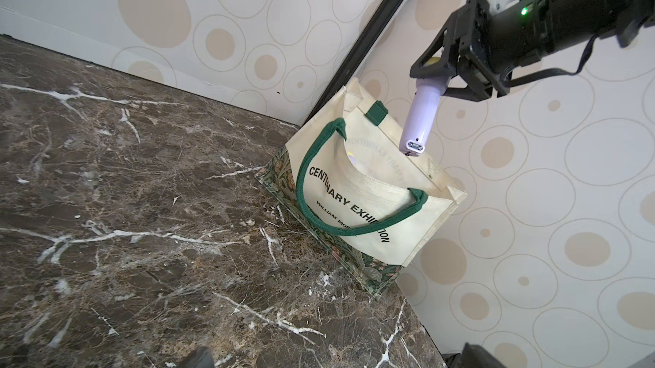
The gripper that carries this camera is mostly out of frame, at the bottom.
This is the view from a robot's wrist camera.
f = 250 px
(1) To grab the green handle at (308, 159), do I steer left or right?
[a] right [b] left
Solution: b
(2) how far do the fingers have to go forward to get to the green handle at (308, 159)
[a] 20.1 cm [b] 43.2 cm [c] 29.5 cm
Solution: c
